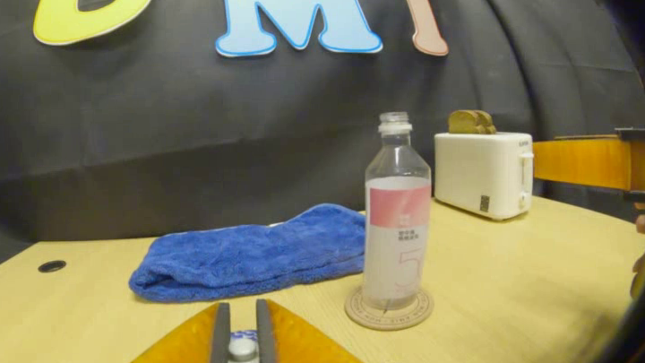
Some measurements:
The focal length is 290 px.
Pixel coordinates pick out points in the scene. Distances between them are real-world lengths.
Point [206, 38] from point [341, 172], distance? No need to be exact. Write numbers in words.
Forty-three centimetres

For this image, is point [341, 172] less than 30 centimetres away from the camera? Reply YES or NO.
NO

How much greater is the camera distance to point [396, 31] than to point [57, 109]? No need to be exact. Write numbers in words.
Twenty-four centimetres

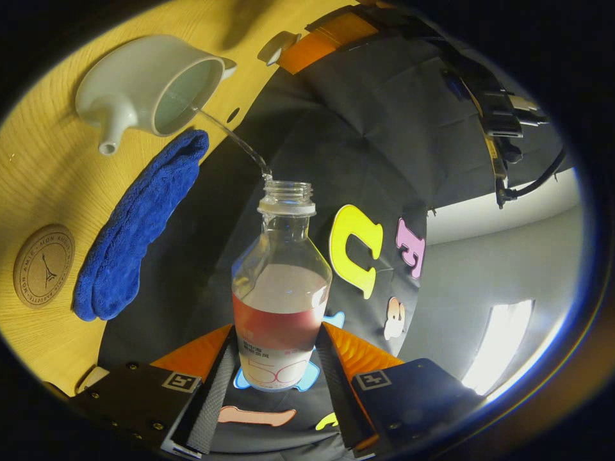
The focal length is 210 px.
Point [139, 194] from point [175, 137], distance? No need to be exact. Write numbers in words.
Eleven centimetres

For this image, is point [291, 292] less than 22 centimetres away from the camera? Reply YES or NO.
YES

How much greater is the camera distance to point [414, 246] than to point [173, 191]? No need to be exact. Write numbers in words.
Eighty-five centimetres

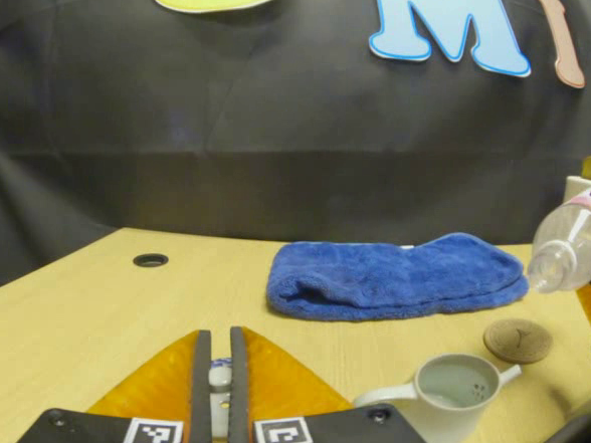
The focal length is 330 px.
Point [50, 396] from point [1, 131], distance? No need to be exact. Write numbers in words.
Sixty-nine centimetres

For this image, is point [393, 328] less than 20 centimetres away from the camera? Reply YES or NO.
NO

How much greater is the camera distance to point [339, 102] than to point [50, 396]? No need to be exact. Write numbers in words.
Thirty-eight centimetres

